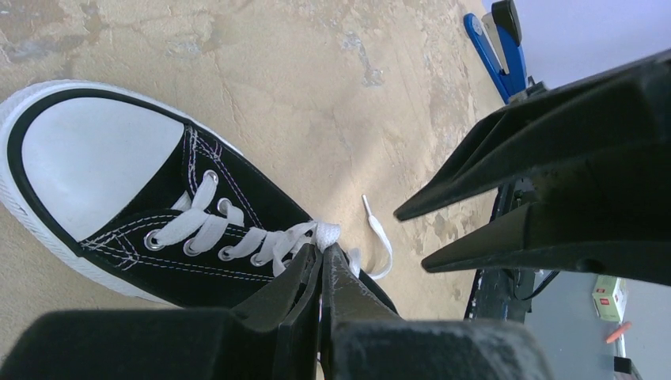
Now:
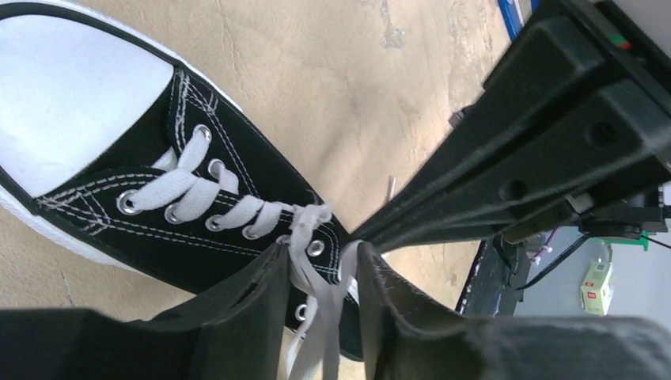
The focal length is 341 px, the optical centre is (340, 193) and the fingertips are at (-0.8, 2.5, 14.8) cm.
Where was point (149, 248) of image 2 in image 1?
[170, 279]
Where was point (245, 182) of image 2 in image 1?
[250, 216]
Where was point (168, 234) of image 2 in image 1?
[187, 266]
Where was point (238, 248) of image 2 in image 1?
[248, 274]
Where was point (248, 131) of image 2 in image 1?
[250, 171]
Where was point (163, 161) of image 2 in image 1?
[180, 203]
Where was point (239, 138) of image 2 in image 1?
[242, 179]
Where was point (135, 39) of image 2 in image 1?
[151, 105]
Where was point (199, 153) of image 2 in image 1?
[209, 194]
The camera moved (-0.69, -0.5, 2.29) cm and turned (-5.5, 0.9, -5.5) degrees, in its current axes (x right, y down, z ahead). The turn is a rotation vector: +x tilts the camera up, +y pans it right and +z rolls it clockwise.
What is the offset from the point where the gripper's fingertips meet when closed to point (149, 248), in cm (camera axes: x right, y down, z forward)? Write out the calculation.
Same point in image 1: (170, 279)
Lens distortion: small
Without the rotation = (170, 279) rotated by (5.5, -0.9, 5.5) degrees = (160, 229)
Parallax in y = 229 - 248 = -19 px
Pixels from centre = 229 - 193 = 36 px
Depth = (focal length * move down - pixels from centre * move ahead) / parallax = (341 * (-0.5) - 36 * 2.29) / (-19) = (-170.5 - 82.44) / (-19) = -252.94 / (-19) = 13.3 cm
Right of the camera = (x - centre x) * depth / focal length = (149 - 340) * 13.3 / 341 = -7.4 cm
Down from the camera = (y - centre y) * depth / focal length = (248 - 193) * 13.3 / 341 = 2.1 cm
Offset = (right, down, depth) - fingertips = (-7.4, 2.1, 13.3) - (-0.8, 2.5, 14.8) = (-6.6, -0.4, -1.5) cm
If I closed now, would that point be between the fingertips? no
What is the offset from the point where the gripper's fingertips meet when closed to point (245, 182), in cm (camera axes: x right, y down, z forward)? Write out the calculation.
Same point in image 1: (250, 216)
Lens distortion: small
Without the rotation = (250, 216) rotated by (5.5, -0.9, 5.5) degrees = (244, 174)
Parallax in y = 174 - 182 = -8 px, too small to triangulate
Estimated depth: about 16.6 cm
Right of the camera = (x - centre x) * depth / focal length = (245 - 340) * 16.6 / 341 = -4.6 cm
Down from the camera = (y - centre y) * depth / focal length = (182 - 193) * 16.6 / 341 = -0.5 cm
Offset = (right, down, depth) - fingertips = (-4.6, -0.5, 16.6) - (-0.8, 2.5, 14.8) = (-3.8, -3.0, 1.8) cm
If I closed now, would that point be between the fingertips? no
